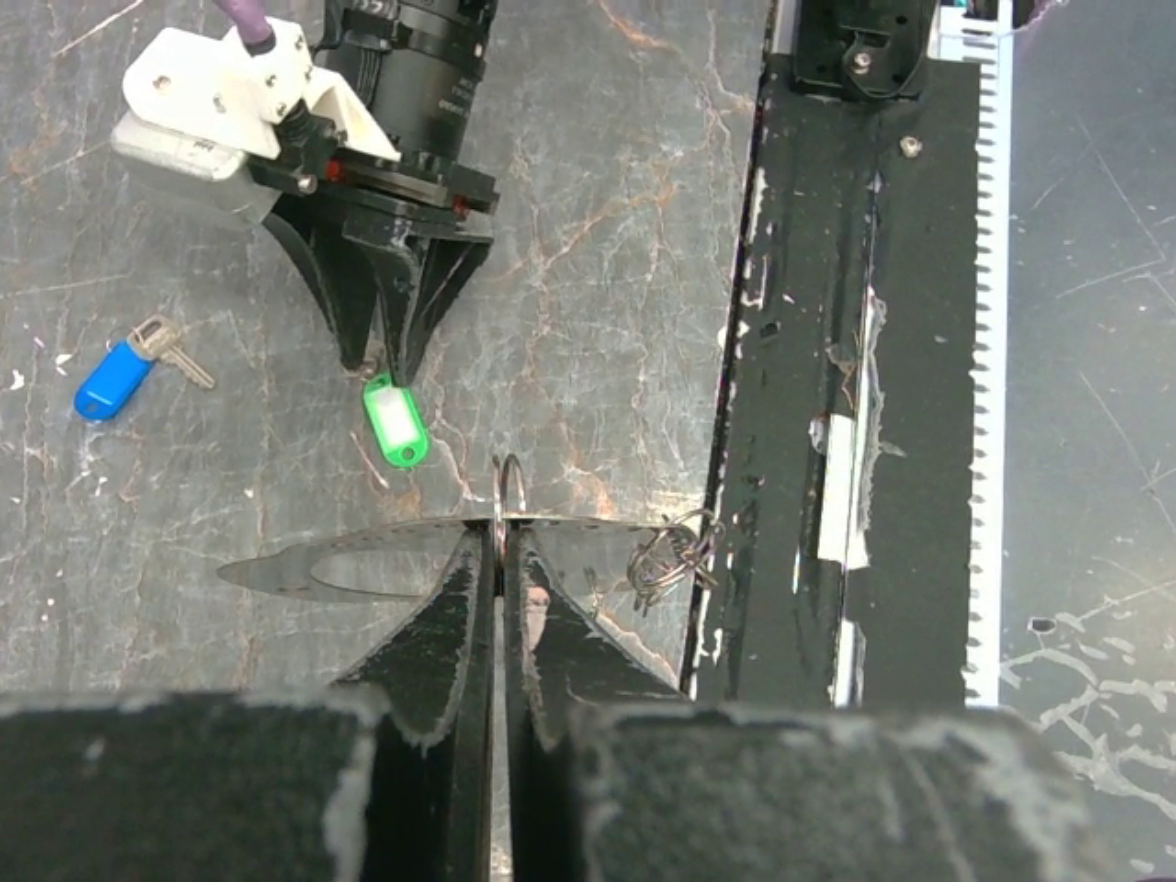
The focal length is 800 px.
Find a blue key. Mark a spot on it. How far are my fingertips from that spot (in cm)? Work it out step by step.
Where the fingertips would meet: pixel (500, 543), depth ~ 14.9 cm
Blue key: pixel (116, 377), depth ~ 39.3 cm
Forward = object depth - fingertip depth = 39.3 - 14.9 = 24.4 cm
Right of the fingertips ~ -19.4 cm
Down from the fingertips ~ -5.1 cm
Straight-line distance = sqrt(forward**2 + right**2 + down**2) = sqrt(24.4**2 + (-19.4)**2 + (-5.1)**2) = 31.6 cm
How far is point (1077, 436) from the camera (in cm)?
36.4
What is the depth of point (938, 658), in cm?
33.8
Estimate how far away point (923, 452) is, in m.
0.365
